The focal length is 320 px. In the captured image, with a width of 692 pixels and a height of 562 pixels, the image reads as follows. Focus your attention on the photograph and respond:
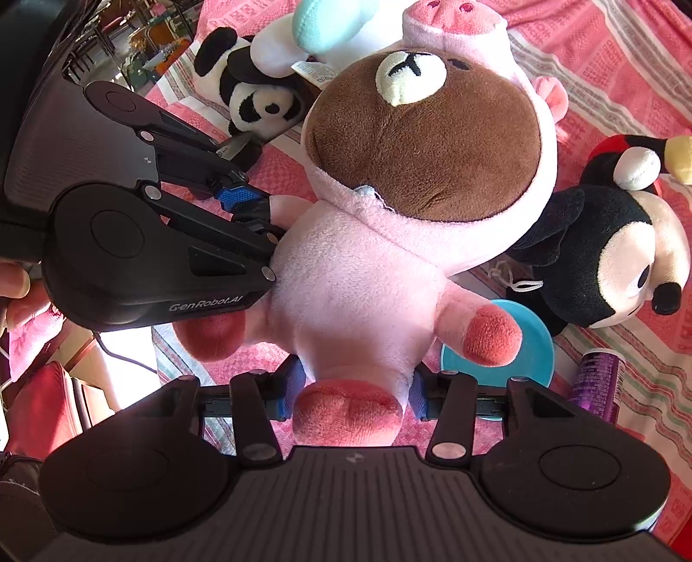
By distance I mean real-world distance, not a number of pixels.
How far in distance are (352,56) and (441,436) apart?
0.23 metres

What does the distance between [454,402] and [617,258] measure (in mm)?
129

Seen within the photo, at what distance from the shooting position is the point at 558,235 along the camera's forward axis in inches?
5.68

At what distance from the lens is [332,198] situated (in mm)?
127

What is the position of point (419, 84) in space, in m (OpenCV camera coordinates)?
(0.024, -0.071, 0.102)

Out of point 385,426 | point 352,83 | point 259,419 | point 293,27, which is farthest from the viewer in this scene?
point 293,27

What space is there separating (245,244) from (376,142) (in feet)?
0.21

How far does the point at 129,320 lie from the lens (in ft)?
0.22

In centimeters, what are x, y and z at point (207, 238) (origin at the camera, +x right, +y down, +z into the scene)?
(-5.5, -1.4, 11.0)

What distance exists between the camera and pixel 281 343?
0.14m

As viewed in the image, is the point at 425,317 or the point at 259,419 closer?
the point at 259,419

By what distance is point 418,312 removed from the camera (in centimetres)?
12.6

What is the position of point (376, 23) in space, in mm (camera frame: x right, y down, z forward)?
(14, -176, 172)

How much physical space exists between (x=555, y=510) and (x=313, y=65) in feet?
0.83

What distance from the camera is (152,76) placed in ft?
5.47

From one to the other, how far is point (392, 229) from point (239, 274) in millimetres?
59

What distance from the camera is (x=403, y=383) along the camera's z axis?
119 mm

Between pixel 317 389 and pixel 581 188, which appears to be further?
pixel 581 188

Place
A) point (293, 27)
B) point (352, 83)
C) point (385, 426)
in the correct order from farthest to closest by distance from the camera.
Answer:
1. point (293, 27)
2. point (352, 83)
3. point (385, 426)

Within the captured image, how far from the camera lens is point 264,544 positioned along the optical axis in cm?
3.3

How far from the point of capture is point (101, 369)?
2.891 ft

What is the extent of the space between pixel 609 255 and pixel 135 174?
209 mm

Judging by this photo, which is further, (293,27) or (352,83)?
(293,27)
